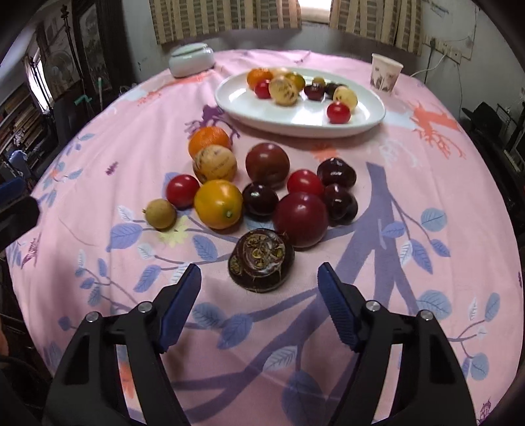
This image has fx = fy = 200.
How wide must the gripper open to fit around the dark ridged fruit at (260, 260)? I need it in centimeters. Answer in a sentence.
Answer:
The dark ridged fruit at (260, 260) measures 4 centimeters across.
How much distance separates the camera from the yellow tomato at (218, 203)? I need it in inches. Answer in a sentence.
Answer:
The distance from the camera to the yellow tomato at (218, 203) is 5 inches.
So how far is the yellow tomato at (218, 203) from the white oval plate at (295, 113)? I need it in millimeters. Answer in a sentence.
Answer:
The vector from the yellow tomato at (218, 203) to the white oval plate at (295, 113) has a length of 194 millimeters.
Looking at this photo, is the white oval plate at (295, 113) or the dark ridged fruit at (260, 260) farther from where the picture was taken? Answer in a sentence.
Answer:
Between the white oval plate at (295, 113) and the dark ridged fruit at (260, 260), the object deeper in the scene is the white oval plate.
